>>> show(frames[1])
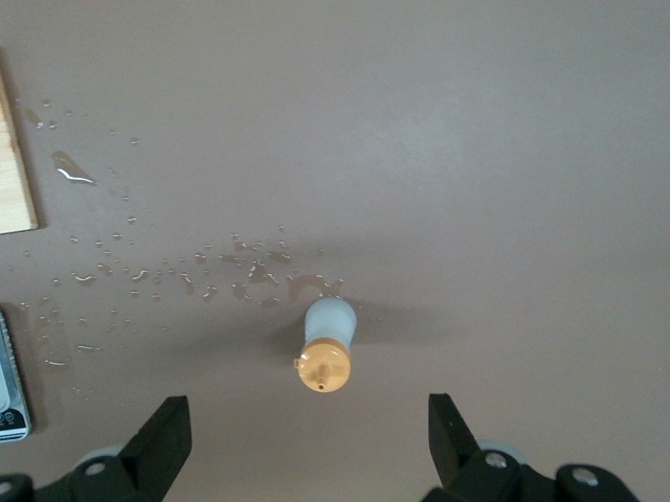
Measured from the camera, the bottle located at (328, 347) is 0.41 m away.
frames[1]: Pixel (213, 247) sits 0.56 m from the camera.
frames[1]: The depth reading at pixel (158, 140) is 0.54 m.
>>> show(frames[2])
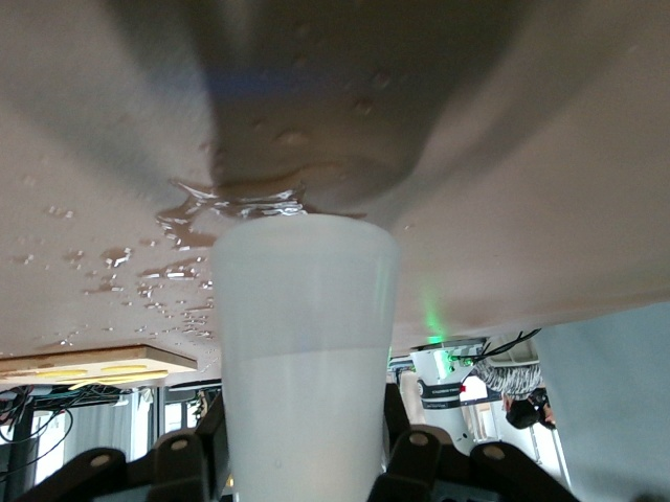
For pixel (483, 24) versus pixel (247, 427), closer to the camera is pixel (483, 24).
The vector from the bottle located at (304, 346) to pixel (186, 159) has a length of 0.07 m.
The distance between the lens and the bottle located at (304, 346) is 0.12 m.
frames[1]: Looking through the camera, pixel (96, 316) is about 0.58 m away.
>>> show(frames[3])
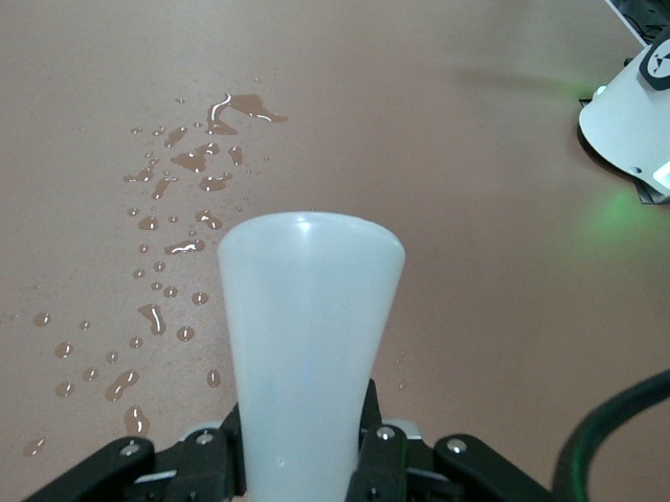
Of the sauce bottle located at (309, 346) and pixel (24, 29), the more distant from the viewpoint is pixel (24, 29).
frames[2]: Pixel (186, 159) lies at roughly 0.12 m from the camera.
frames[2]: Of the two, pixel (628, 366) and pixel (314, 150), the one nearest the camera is pixel (314, 150).
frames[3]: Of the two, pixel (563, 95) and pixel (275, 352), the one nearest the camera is pixel (275, 352).
